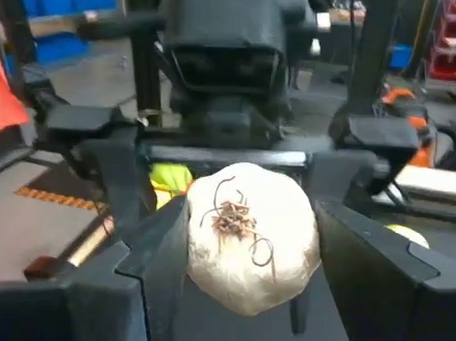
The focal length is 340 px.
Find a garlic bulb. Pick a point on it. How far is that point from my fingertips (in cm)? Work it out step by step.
Where the fingertips would meet: pixel (254, 213), depth ~ 10.9 cm
Garlic bulb: pixel (252, 235), depth ~ 9.4 cm
Ahead = object depth - fingertip depth = 9.4 - 10.9 = -1.5 cm
Right of the fingertips ~ -0.2 cm
Down from the fingertips ~ 0.4 cm
Total distance = sqrt(ahead**2 + right**2 + down**2) = sqrt((-1.5)**2 + (-0.2)**2 + 0.4**2) = 1.6 cm
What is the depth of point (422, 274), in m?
0.061
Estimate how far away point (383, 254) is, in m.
0.069
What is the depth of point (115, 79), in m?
3.913
